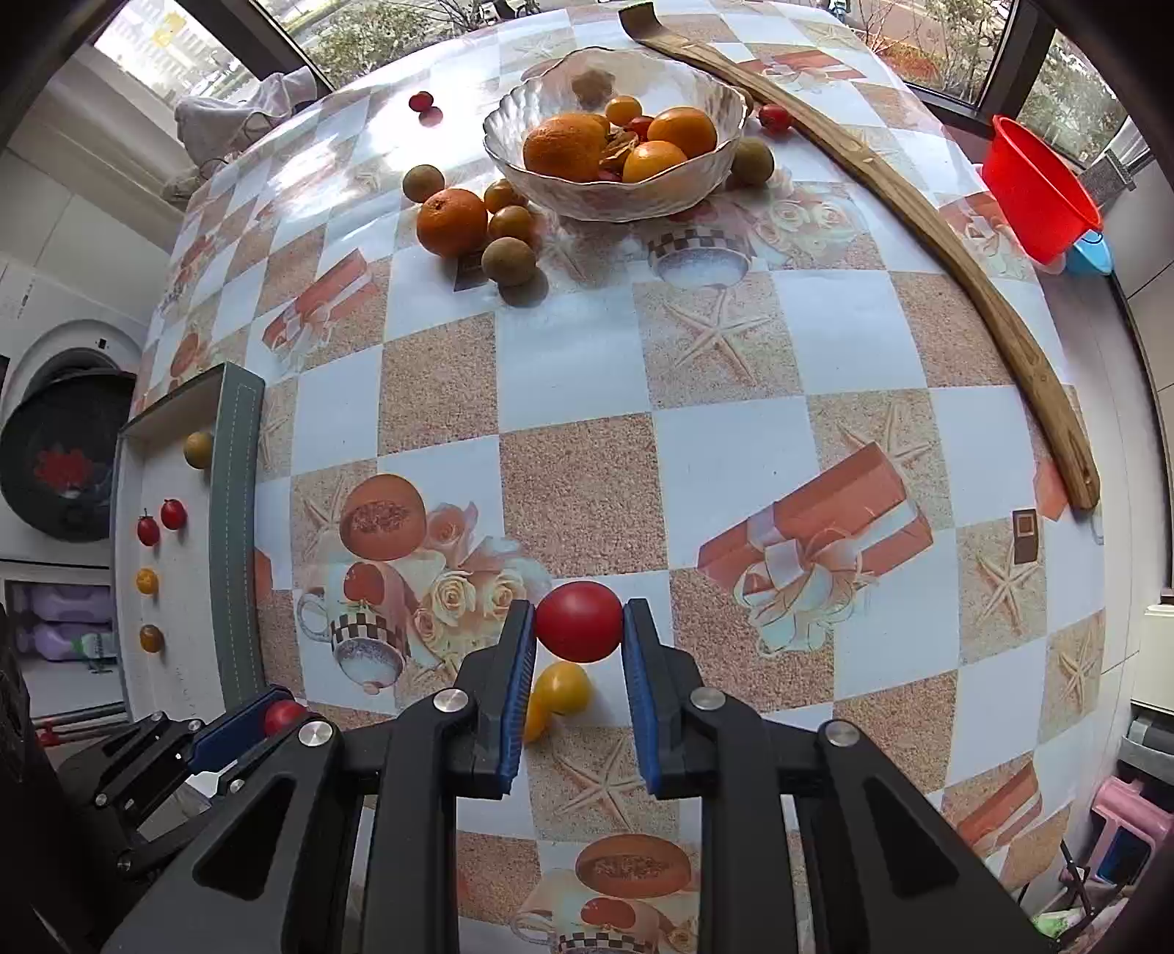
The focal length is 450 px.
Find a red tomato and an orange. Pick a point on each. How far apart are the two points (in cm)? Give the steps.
Red tomato: pixel (580, 617), depth ≈ 11.2 cm
Orange: pixel (450, 223), depth ≈ 18.6 cm
Offset in the image plane ≈ 17.8 cm
Depth offset = 18.6 − 11.2 = 7.4 cm
Total distance = √(offset in the image plane² + depth offset²) = √(17.8² + 7.4²) = 19.3 cm
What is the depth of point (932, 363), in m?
0.154
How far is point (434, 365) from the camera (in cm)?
20.6
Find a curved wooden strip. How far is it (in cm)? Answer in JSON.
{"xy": [862, 164], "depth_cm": 15.8}
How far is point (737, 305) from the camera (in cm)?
17.7
